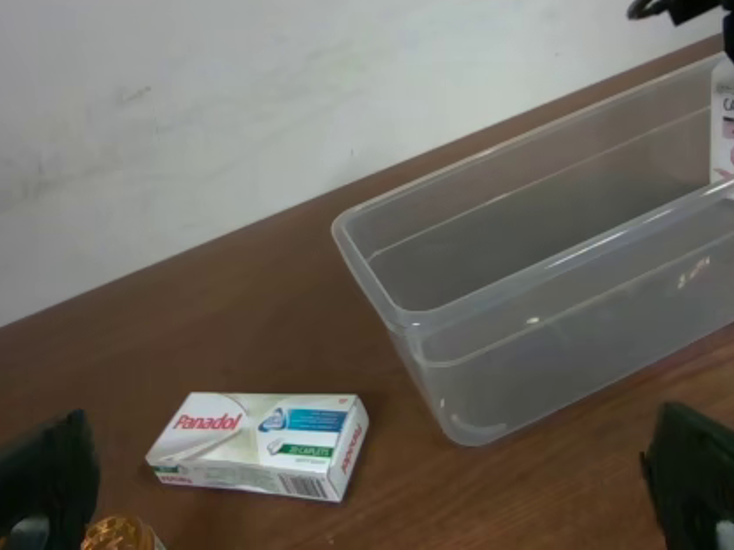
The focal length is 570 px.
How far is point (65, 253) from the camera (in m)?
0.595
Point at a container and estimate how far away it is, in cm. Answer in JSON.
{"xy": [561, 257], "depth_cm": 25.7}
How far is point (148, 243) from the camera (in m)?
0.616
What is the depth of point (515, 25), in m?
0.634
